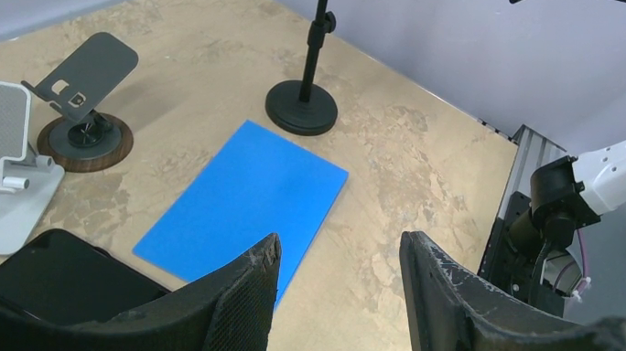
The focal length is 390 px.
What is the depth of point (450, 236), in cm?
55.8
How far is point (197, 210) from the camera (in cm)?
45.6
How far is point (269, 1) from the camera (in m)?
0.790
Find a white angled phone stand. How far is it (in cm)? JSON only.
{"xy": [11, 214], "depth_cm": 38.4}
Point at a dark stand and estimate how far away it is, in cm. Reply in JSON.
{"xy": [302, 111], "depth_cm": 59.6}
